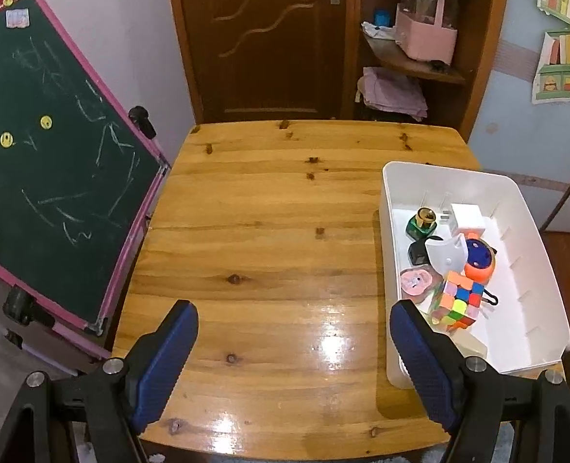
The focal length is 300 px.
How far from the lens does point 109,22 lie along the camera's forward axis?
71.3cm

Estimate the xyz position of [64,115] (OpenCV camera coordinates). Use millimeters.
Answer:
(-469, -241, 468)

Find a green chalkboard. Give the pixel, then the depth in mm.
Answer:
[38, 172], 412 mm

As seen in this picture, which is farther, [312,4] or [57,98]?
[312,4]

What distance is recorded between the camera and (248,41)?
4.128ft

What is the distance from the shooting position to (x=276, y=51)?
1294 millimetres

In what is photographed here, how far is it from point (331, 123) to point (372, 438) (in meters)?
0.612

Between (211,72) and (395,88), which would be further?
(211,72)

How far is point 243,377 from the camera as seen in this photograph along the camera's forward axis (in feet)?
1.049

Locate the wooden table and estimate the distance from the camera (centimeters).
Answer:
(260, 240), 44.5 centimeters

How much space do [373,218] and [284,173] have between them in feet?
0.596

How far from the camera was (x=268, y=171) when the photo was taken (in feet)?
1.782

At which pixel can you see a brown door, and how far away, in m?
(260, 11), 1.127 m

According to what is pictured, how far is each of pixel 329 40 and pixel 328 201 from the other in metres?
1.141

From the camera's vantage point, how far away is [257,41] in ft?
4.116

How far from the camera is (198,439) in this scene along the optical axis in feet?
0.887

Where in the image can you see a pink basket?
[426, 32]

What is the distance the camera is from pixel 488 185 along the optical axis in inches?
15.98

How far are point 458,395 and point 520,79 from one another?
1.080 meters

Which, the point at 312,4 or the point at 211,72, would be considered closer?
the point at 312,4

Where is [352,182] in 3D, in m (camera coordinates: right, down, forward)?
(0.119, -0.087, 0.516)
